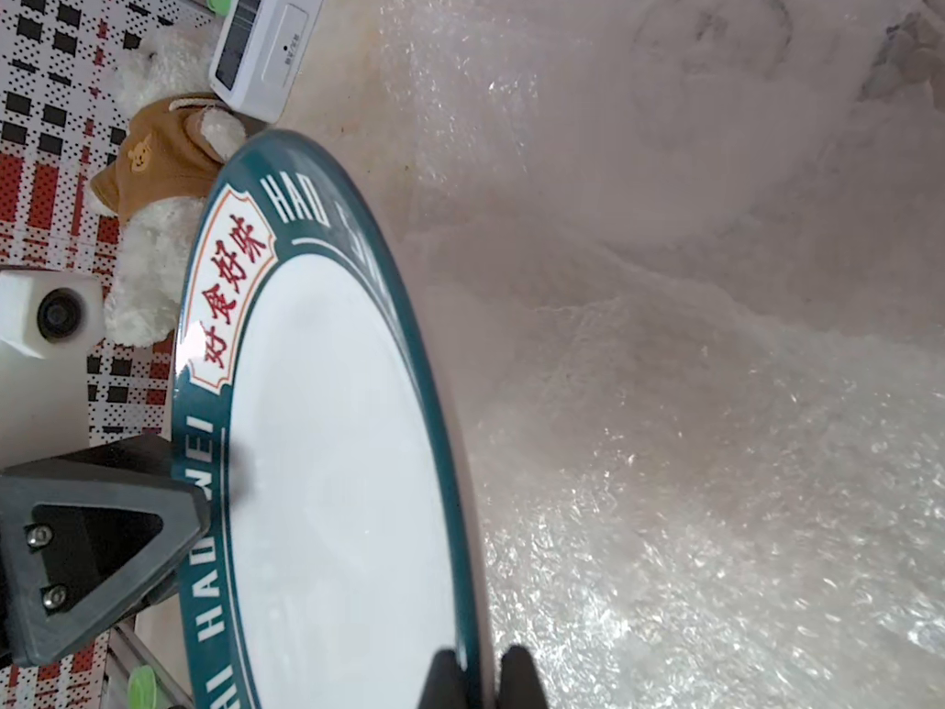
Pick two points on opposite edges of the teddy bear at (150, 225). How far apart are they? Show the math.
Real size ≈ 31.2 cm
Endpoints: (121, 343), (200, 28)
Apparent size = √((200 − 121)² + (343 − 28)²) = 325 px
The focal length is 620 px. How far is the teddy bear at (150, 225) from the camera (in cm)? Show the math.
Depth = focal length × real size ÷ apparent size = 620 × 31.2 ÷ 325 = 59.5 cm
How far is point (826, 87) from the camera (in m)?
0.244
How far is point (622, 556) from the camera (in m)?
0.276
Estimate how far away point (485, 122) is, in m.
0.379
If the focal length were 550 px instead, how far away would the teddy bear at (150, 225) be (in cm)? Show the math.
Depth = focal length × real size ÷ apparent size = 550 × 31.2 ÷ 325 = 52.8 cm
